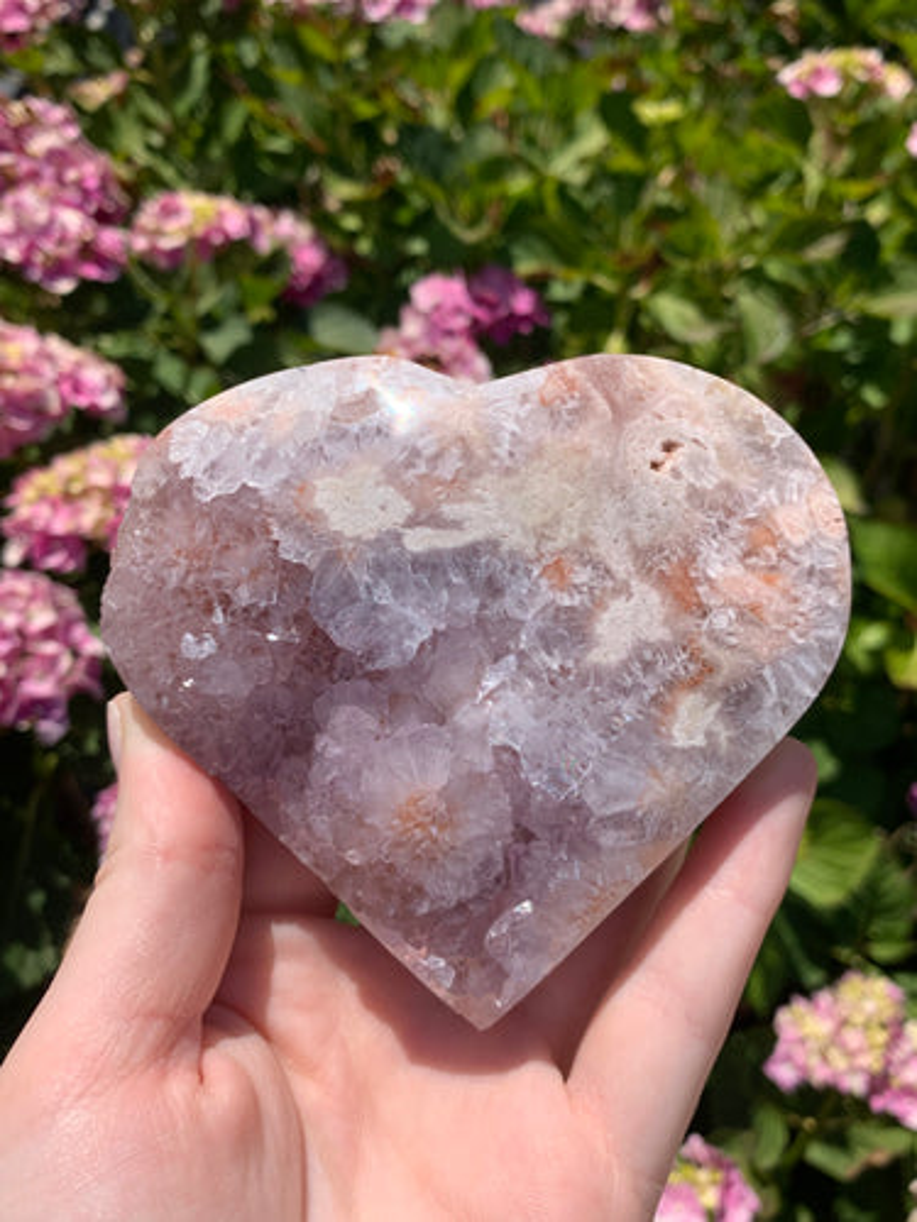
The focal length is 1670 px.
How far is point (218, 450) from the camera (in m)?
0.75
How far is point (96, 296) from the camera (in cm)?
114.3
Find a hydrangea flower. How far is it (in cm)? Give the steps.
Pixel: (231, 226)
Edges: (135, 216), (343, 265)
Size in the image = √((343 − 135)² + (265 − 216)²) = 214 px
Physical size ≈ 13.5 cm
Depth = focal length × physical size ÷ size in the image = 1670 × 13.5 ÷ 214 = 105.4 cm
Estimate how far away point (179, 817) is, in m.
0.72
